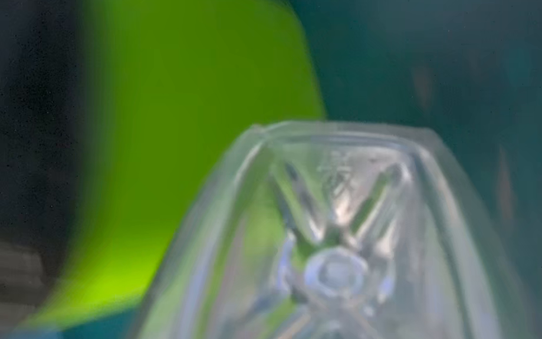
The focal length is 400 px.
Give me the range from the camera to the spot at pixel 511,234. 25.8 centimetres
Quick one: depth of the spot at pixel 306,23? 38.6 centimetres
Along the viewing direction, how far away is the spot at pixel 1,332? 18.9 centimetres
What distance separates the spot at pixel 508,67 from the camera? 25.3 centimetres
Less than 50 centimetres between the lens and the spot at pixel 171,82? yes
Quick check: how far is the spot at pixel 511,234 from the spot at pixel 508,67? 10.6 centimetres
